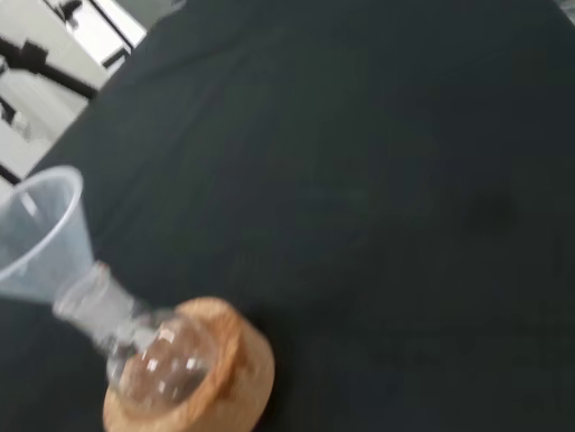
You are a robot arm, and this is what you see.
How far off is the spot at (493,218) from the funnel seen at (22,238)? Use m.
about 0.207 m
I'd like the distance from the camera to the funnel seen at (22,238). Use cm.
about 29.3 cm
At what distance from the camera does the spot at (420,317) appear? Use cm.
about 29.6 cm
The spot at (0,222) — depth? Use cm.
about 29.7 cm
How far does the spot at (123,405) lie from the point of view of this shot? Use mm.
about 313 mm
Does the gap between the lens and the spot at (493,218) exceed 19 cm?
yep
